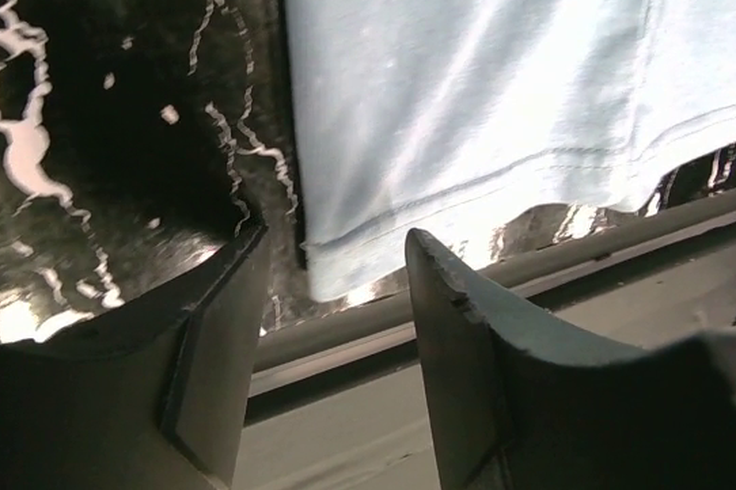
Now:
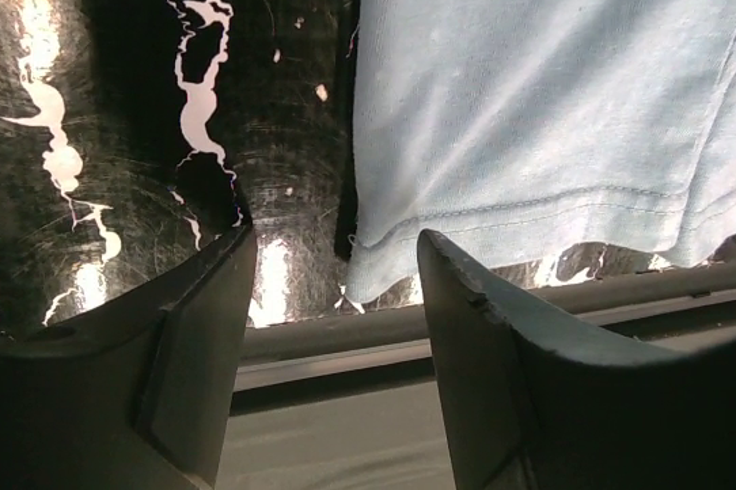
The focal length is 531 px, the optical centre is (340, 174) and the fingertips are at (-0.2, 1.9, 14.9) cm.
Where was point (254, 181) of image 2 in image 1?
[111, 218]
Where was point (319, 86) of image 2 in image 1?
[167, 107]
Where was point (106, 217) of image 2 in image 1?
out of view
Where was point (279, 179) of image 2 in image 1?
[139, 213]
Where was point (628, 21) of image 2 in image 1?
out of view
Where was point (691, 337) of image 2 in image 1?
[597, 300]
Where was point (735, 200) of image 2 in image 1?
[665, 141]
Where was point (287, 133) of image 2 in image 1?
[139, 163]
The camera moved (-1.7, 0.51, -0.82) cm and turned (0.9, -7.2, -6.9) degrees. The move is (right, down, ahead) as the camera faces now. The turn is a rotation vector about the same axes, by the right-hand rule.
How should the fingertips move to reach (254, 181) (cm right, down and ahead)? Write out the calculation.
In image 1: (111, 218)
Lens distortion: small
With the camera's turn undone = (111, 218) rotated by (-0.9, 7.2, 6.9) degrees = (182, 202)
Shift in x = 182 - 254 = -72 px
Pixels from centre = 182 - 340 = -158 px
Depth = (focal length × move right - pixels from centre × move ahead) / shift = (531 × (-1.7) - (-158) × (-0.82)) / (-72) = (-902.7 - 129.56) / (-72) = -1032.26 / (-72) = 14.3 cm
Right of the camera = (x - centre x) × depth / focal length = (254 - 340) × 14.3 / 531 = -2.3 cm
Down from the camera = (y - centre y) × depth / focal length = (181 - 174) × 14.3 / 531 = 0.2 cm
Offset = (right, down, depth) - fingertips = (-2.3, 0.2, 14.3) - (-0.2, 1.9, 14.9) = (-2.1, -1.7, -0.6) cm
If I closed now, would that point be between the fingertips? maybe
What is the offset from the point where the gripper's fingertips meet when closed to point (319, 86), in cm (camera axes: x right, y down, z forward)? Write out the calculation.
In image 1: (167, 107)
Lens distortion: small
With the camera's turn undone = (167, 107) rotated by (-0.9, 7.2, 6.9) degrees = (247, 102)
Shift in x = 247 - 319 = -72 px
Pixels from centre = 247 - 340 = -93 px
Depth = (focal length × move right - pixels from centre × move ahead) / shift = (531 × (-1.7) - (-93) × (-0.82)) / (-72) = (-902.7 - 76.26) / (-72) = -978.96 / (-72) = 13.6 cm
Right of the camera = (x - centre x) × depth / focal length = (319 - 340) × 13.6 / 531 = -0.5 cm
Down from the camera = (y - centre y) × depth / focal length = (86 - 174) × 13.6 / 531 = -2.3 cm
Offset = (right, down, depth) - fingertips = (-0.5, -2.3, 13.6) - (-0.2, 1.9, 14.9) = (-0.3, -4.2, -1.3) cm
If I closed now, would that point be between the fingertips? no
